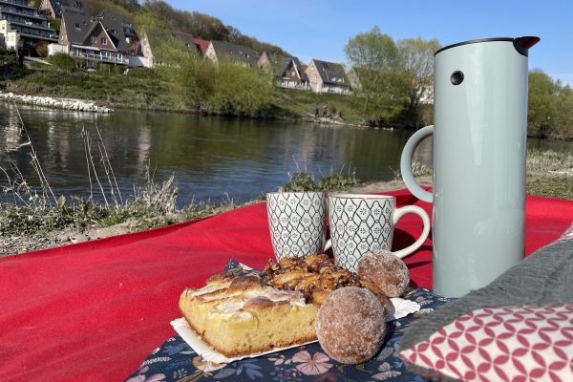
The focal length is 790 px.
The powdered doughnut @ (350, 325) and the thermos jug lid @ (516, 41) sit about 14.7 inches from each other.
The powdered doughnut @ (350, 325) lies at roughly 28.8 inches from the camera.
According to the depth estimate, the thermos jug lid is 34.2 inches from the camera.
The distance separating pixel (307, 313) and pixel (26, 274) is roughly 20.8 inches.
